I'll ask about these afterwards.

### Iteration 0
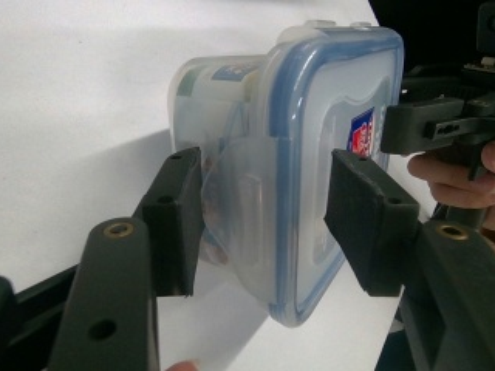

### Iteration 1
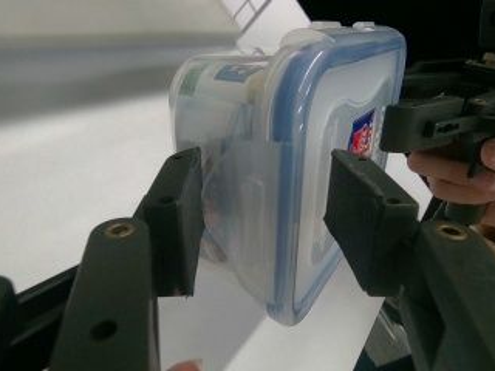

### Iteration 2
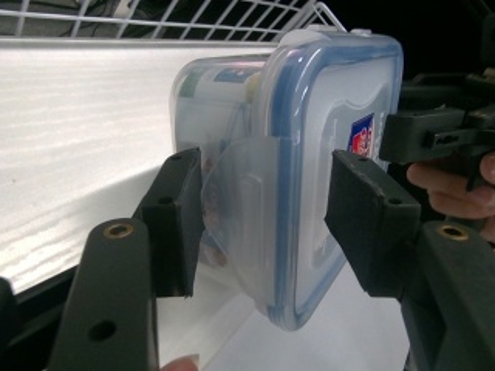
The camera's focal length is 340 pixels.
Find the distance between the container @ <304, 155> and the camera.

about 10.0 cm

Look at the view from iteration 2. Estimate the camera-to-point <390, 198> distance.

about 7.7 cm

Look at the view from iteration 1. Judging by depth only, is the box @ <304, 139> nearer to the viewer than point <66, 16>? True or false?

true

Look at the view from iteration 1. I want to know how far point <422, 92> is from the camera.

about 21.5 cm

